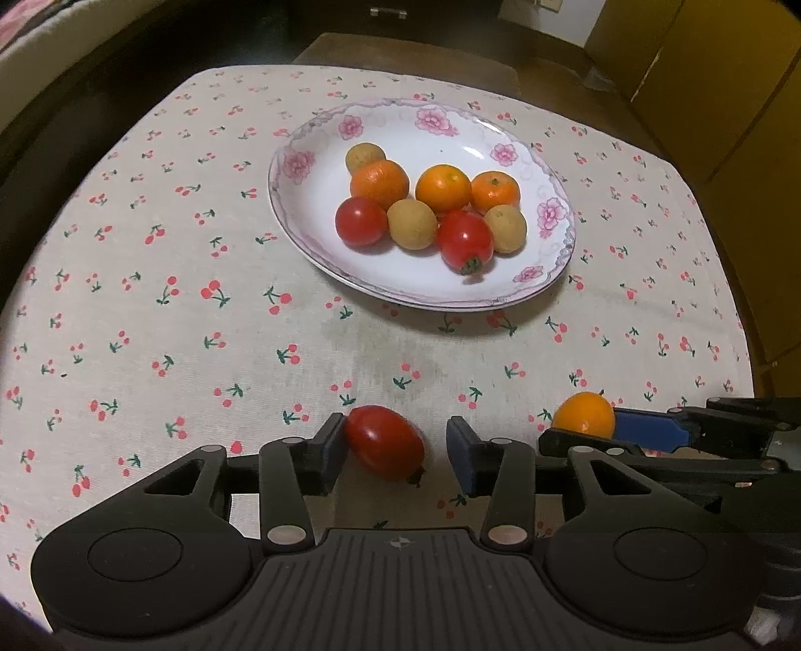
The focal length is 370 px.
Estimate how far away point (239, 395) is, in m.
0.17
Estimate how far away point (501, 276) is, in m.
0.20
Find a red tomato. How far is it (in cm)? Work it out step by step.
Pixel: (382, 439)
Edge pixels: (353, 410), (415, 471)
Size in pixels = √((415 - 353)² + (471 - 410)²) = 87 px
Real size ≈ 3.6 cm
Distance from the camera = focal length · real size / size in pixels = 370 · 3.6 / 87 = 15.3 cm
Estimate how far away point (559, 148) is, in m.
0.30
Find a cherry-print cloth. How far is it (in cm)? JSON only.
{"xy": [165, 324], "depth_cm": 17.6}
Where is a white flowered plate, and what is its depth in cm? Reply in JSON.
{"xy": [418, 134], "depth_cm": 25.2}
